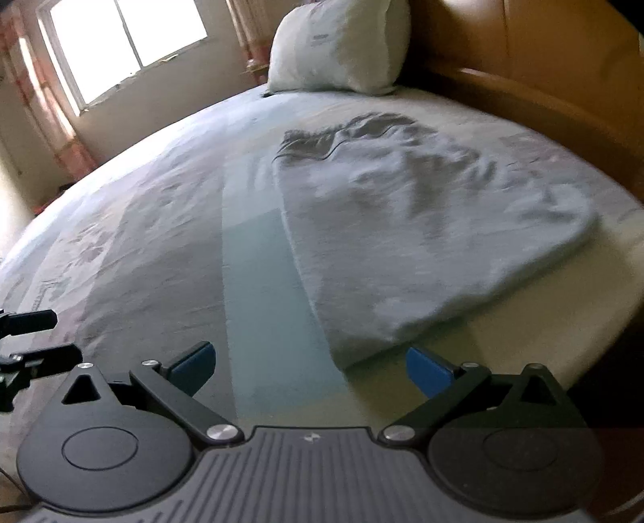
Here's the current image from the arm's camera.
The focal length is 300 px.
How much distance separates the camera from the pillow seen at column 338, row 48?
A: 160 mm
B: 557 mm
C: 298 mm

B

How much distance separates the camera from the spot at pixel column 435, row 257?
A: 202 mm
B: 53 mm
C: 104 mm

A

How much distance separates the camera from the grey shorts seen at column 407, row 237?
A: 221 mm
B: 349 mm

A

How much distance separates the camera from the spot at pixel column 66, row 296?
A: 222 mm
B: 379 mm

B

